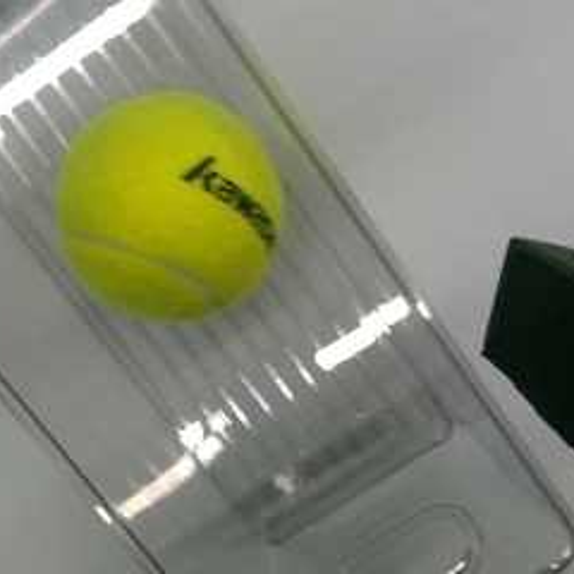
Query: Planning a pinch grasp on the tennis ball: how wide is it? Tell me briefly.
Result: 2.3 inches, roughly.
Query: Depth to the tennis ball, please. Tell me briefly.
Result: It's roughly 4.8 inches from the lens.
